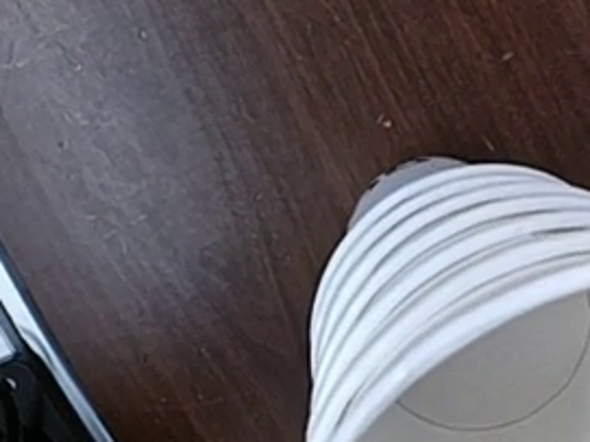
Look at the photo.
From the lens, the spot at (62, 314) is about 30.9 centimetres away.
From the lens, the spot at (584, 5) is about 27.1 centimetres away.
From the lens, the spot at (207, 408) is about 31.6 centimetres away.
